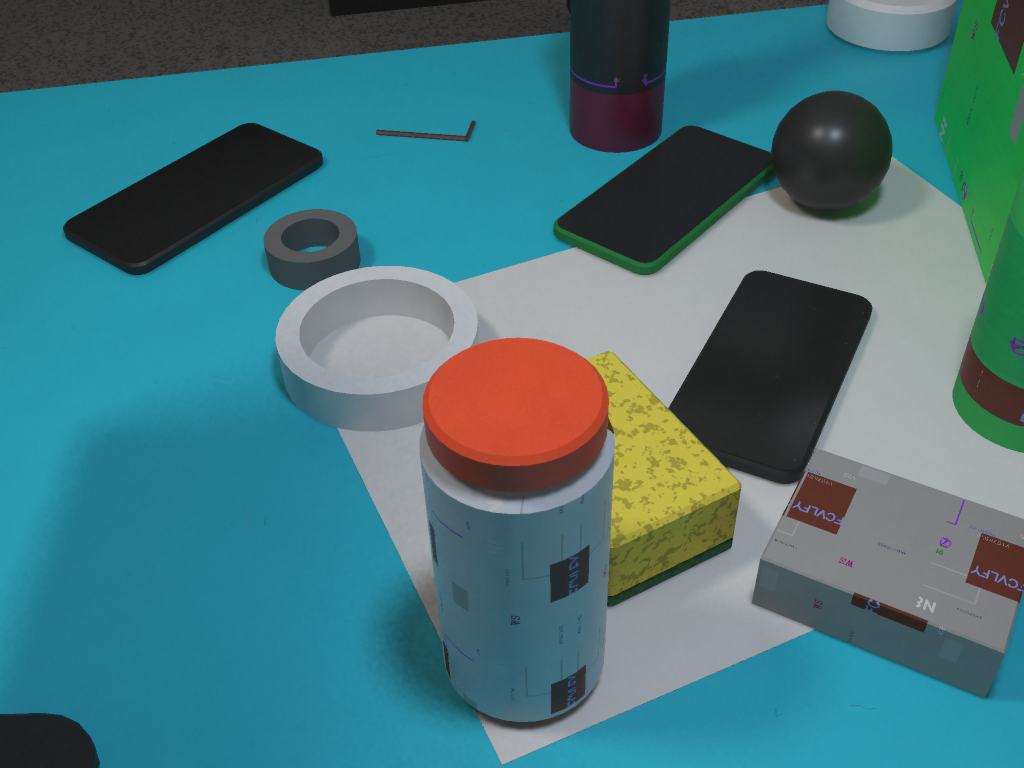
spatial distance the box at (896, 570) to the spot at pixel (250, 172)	452 mm
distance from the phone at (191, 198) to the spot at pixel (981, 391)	449 mm
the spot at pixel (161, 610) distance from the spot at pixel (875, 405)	336 mm
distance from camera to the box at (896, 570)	429 mm
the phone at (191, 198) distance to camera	674 mm
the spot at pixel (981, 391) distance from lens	512 mm
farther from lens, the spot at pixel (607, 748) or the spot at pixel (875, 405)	The spot at pixel (875, 405)
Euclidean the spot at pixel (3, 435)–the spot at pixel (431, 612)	236 mm
